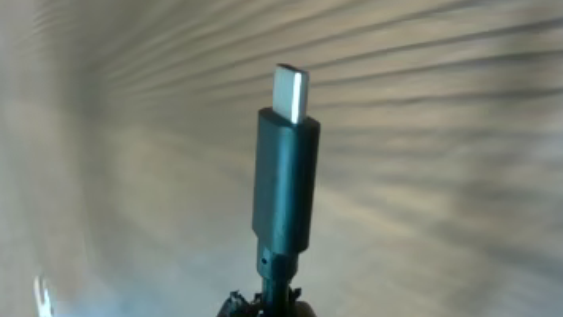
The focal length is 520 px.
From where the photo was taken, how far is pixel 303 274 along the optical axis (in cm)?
20.0

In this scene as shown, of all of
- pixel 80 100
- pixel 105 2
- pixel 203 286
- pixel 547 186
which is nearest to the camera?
pixel 547 186

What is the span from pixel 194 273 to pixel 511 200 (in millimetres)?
208

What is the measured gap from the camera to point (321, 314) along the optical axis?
19.7 cm

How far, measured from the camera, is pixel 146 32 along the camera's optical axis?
0.882ft

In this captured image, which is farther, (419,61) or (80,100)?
(80,100)

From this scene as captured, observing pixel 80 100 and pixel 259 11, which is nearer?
pixel 259 11

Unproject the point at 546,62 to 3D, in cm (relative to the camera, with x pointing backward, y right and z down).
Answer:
(-10.6, 5.5, -2.0)

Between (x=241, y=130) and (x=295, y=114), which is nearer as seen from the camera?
(x=295, y=114)

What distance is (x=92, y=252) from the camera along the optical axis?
0.491 m

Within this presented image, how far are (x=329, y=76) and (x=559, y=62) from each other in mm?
71

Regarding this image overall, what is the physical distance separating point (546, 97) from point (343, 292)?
10.2cm

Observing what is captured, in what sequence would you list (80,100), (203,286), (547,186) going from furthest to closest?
(80,100) > (203,286) > (547,186)

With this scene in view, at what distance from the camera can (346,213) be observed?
0.171 m

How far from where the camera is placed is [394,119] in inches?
5.67

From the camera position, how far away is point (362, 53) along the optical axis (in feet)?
0.484

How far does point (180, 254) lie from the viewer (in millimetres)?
302

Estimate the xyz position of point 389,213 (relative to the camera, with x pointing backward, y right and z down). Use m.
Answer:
(-0.155, 0.032, 0.016)

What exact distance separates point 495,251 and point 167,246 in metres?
0.227

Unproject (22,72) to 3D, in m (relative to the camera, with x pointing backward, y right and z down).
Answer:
(-0.567, -0.288, -0.096)

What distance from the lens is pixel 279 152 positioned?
0.084 m

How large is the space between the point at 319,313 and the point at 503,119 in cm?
11.1
